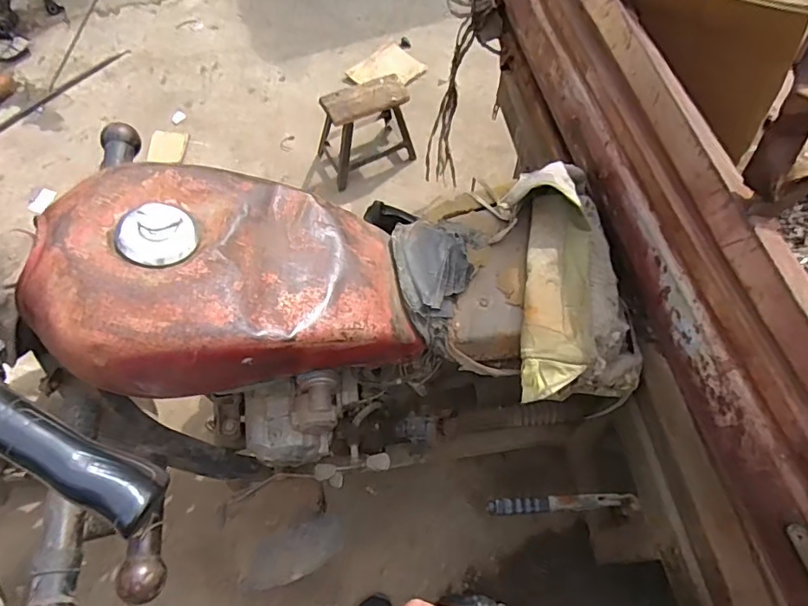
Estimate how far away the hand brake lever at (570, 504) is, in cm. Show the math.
Endpoints: (486, 507), (636, 499)
Actual size ≈ 23.6 cm
Size in pixels = √((636 − 486)² + (507 − 499)²) = 150 px
Focal length ≈ 530 px
Distance from the camera = focal length × actual size / size in pixels = 530 × 23.6 / 150 = 83.4 cm
